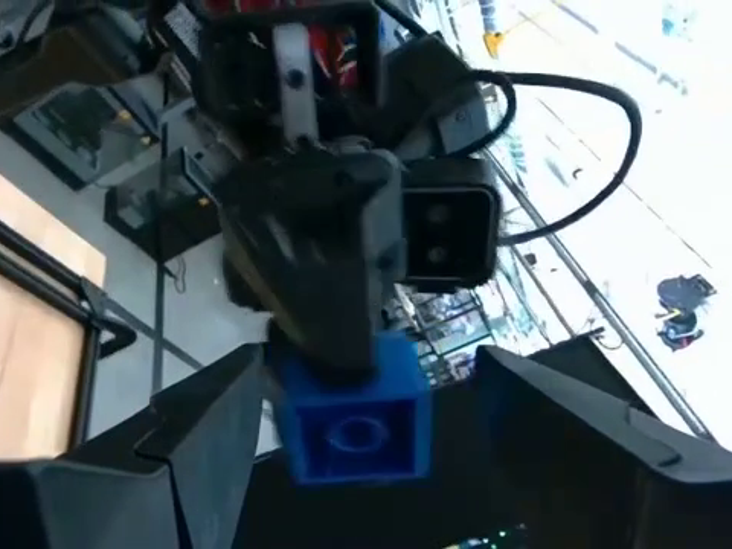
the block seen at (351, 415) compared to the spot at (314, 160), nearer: block seen at (351, 415)
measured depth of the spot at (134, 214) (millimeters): 2457
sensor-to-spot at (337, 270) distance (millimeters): 136
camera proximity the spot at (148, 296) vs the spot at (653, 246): spot at (148, 296)
